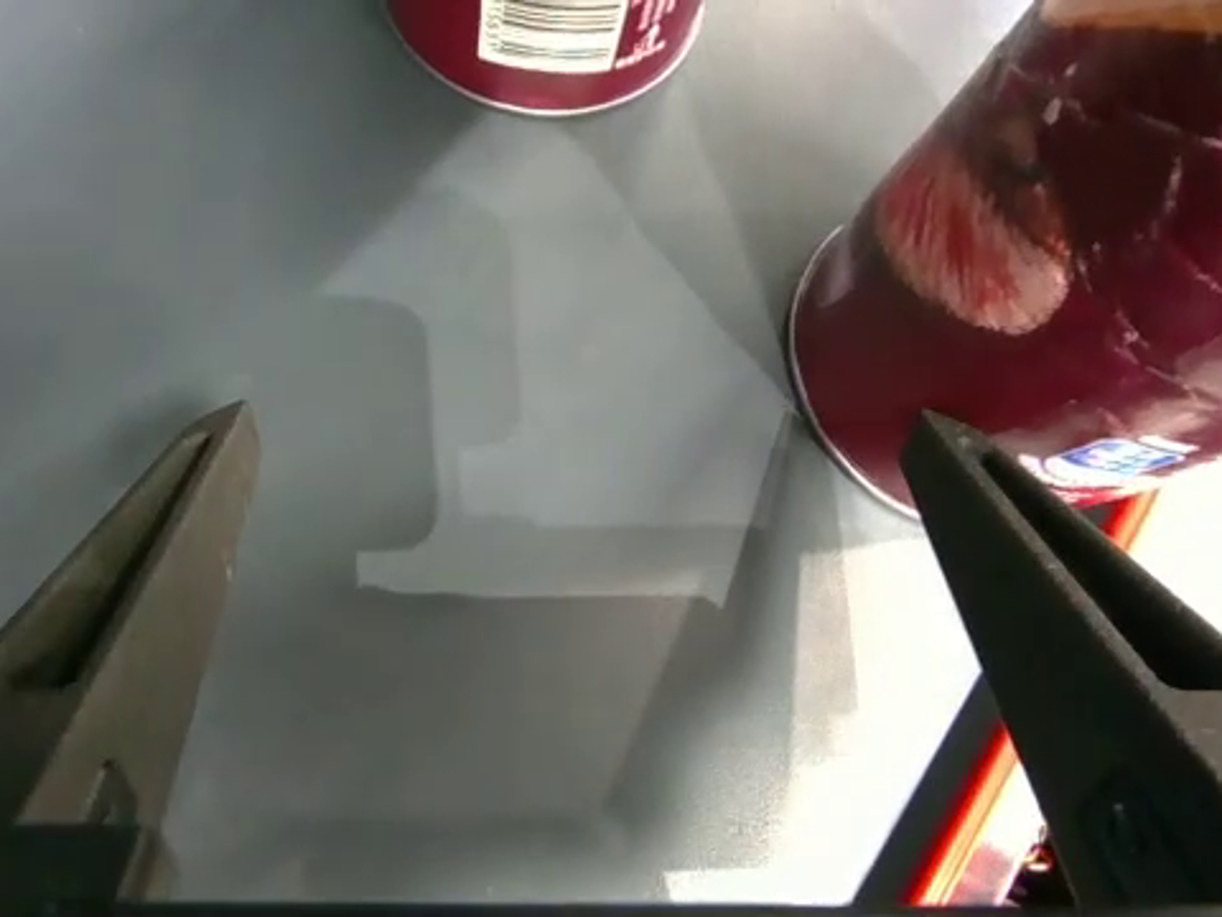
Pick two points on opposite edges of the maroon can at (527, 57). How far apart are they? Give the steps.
Physical span ~ 5.1 cm
Edge pixels: (418, 57), (683, 57)
Apparent span = 683 - 418 = 265 px
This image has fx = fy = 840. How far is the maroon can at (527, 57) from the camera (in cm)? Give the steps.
Distance from the camera = focal length * physical span / apparent span = 840 * 5.1 / 265 = 16.2 cm
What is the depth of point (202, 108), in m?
0.163
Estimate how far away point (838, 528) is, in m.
0.148
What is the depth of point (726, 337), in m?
0.156
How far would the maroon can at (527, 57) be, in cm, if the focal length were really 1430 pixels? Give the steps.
Distance from the camera = focal length * physical span / apparent span = 1430 * 5.1 / 265 = 27.5 cm
